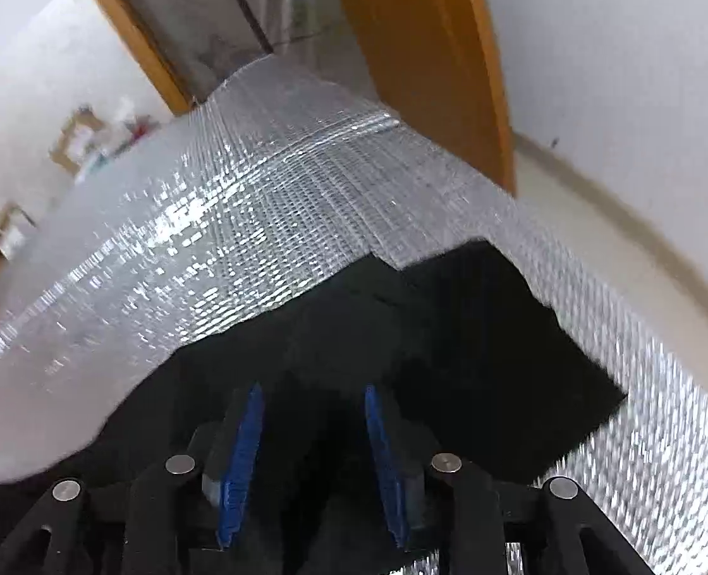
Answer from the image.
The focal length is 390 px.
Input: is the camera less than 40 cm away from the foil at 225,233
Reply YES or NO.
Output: YES
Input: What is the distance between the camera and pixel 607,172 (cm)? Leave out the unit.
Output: 80.9
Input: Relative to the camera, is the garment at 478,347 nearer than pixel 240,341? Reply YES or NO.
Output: YES
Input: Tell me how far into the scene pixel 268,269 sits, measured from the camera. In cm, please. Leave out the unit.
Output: 24.5
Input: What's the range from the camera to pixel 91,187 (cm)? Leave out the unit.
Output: 53.6
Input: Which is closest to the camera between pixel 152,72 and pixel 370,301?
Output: pixel 370,301
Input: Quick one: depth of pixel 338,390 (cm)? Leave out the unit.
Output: 16.7
